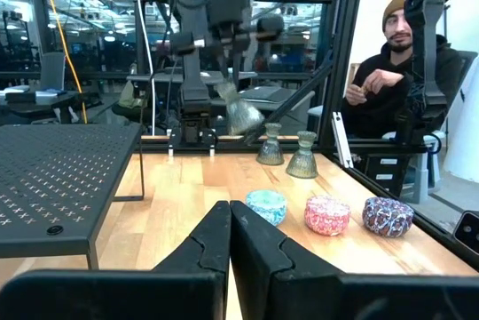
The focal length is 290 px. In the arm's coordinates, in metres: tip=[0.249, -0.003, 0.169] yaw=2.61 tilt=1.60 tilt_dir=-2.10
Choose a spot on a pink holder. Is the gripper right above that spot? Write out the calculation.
Pink holder: at (326, 212)
Spot straight below the gripper: (220, 313)
Gap right in the image ≈ 0.175 m
Gap up in the image ≈ 0.273 m
Image right, in the arm's axes = (cos(yaw), sin(yaw)) = (cos(2.61), sin(2.61)) = (-0.862, 0.507)
Image up, in the arm's axes = (-sin(yaw), cos(yaw)) = (-0.507, -0.862)
Move = gap right * image right + gap up * image up = 0.175 * (-0.862, 0.507) + 0.273 * (-0.507, -0.862) = (-0.289, -0.147) m
New position = tip + move = (0.249, -0.003) + (-0.289, -0.147) = (-0.040, -0.150) m
Distance to move = sqrt((-0.289)^2 + (-0.147)^2) = 0.324 m
Lined up (within 0.02 m)? 0.324 >= 0.02, so no
